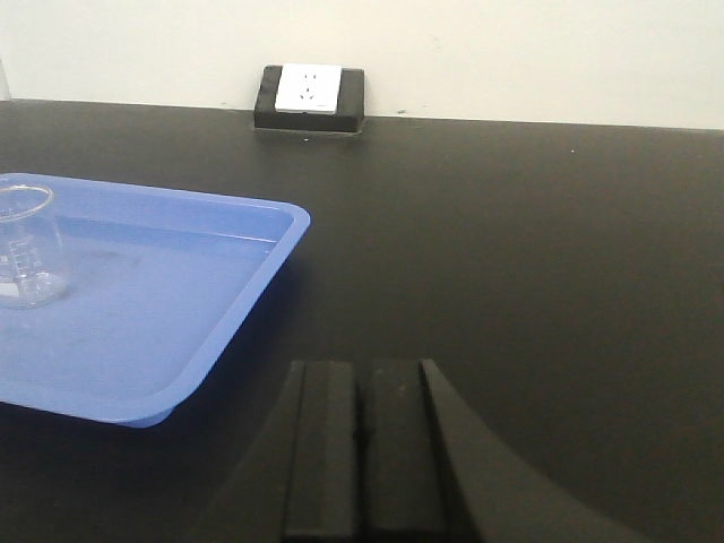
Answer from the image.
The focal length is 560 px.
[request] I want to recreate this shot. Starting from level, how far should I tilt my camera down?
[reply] 32 degrees
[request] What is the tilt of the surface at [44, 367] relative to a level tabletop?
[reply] 2 degrees
